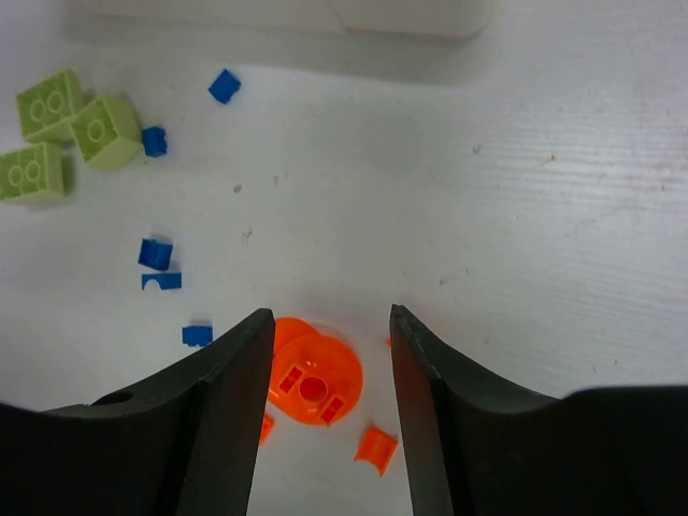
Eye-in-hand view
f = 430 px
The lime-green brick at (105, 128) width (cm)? 3.7 centimetres or so.
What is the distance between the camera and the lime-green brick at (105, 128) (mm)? 245 millimetres.
